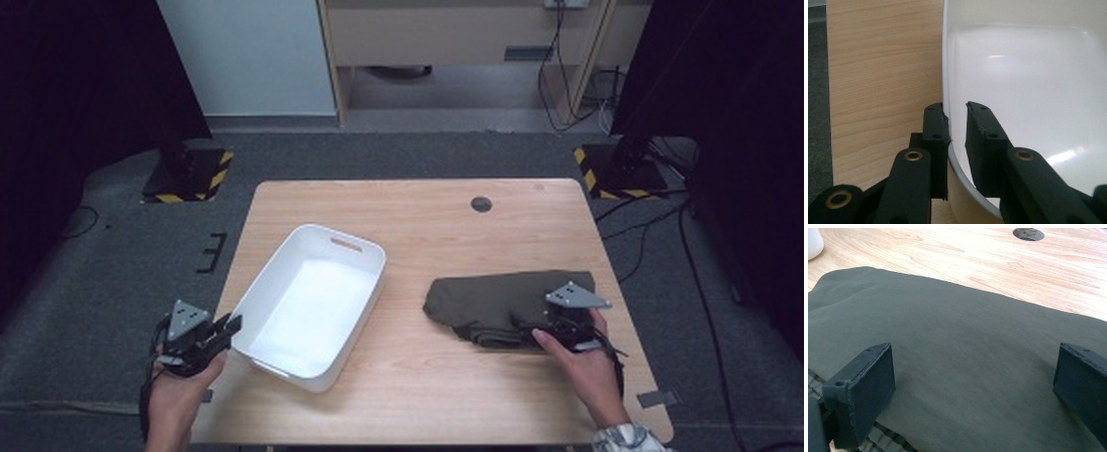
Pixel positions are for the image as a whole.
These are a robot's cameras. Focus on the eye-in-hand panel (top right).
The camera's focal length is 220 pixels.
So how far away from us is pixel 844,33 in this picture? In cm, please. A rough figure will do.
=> 28
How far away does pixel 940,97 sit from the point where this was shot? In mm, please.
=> 225
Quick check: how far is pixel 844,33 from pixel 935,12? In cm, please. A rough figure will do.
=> 13
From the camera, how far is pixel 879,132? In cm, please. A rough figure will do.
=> 19
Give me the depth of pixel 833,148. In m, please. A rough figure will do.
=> 0.18
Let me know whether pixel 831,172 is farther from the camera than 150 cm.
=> Nope
